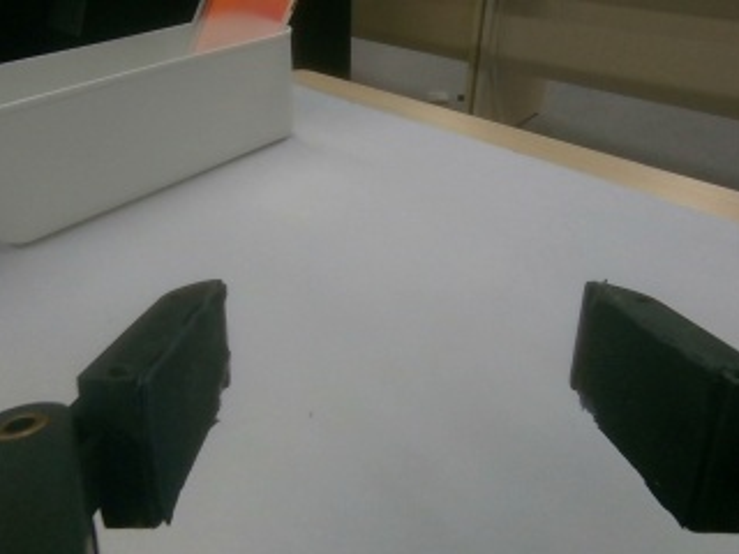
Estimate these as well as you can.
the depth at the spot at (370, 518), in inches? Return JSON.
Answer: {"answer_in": 7.8}
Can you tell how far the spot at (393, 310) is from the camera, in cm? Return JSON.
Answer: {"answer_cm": 28.9}
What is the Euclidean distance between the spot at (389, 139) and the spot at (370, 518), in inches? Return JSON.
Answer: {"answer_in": 13.9}
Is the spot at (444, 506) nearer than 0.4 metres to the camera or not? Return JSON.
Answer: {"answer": true}
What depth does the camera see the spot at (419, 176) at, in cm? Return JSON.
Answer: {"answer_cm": 41.3}
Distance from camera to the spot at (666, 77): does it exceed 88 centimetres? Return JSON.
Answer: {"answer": true}
